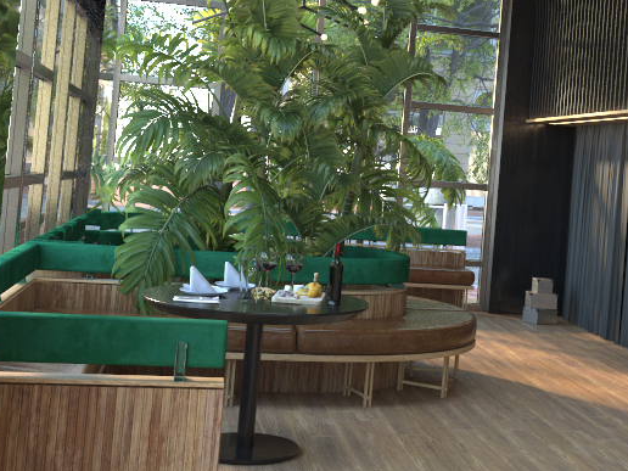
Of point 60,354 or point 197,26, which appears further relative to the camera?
point 197,26

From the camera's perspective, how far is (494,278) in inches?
443

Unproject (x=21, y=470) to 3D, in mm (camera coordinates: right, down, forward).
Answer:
(-965, 780, 3917)

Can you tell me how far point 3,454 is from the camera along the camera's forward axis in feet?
12.8

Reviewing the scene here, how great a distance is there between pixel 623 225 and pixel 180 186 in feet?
14.6

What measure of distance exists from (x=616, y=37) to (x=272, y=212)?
12.3ft

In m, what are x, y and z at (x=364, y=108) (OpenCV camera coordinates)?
(0.35, -0.87, 7.46)

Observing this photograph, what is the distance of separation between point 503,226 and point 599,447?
5.50 metres

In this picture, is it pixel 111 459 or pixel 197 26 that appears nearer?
pixel 111 459

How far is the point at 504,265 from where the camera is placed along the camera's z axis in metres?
11.3

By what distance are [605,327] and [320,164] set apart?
414cm

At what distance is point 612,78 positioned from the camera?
29.0 ft

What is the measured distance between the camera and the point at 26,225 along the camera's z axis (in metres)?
6.80

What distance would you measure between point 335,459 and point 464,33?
6751 millimetres

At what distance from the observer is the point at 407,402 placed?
6.80 meters

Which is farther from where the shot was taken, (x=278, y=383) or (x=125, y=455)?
(x=278, y=383)

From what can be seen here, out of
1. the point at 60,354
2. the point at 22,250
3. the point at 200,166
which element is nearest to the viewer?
the point at 60,354

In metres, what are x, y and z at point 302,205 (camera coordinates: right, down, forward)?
(-0.07, -0.20, 7.24)

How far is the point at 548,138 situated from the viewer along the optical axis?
36.8 ft

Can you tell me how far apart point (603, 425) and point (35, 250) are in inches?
137

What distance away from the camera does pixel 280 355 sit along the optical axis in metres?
6.40

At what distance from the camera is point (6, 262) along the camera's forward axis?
5604 millimetres

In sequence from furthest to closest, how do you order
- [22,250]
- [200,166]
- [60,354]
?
[200,166] > [22,250] > [60,354]
